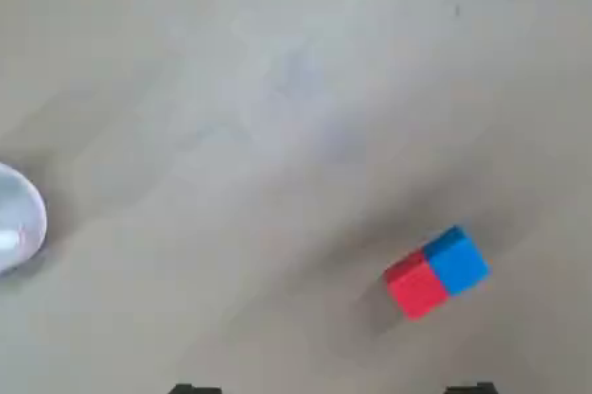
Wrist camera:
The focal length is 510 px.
Confirm or deny: the blue magnetic block located at 459,259 is wider than 0.08m.
no

Can you measure the blue magnetic block located at 459,259 to the red magnetic block located at 412,284 in m? Tell me briefly.
My estimate is 0.039m.

Work out how far the blue magnetic block located at 459,259 is from the camera's viewpoint. Give it in m. Tell me briefly.
Around 0.375m.

Depth to the red magnetic block located at 412,284, please. Give it in m. Tell me briefly.
Depth: 0.374m.

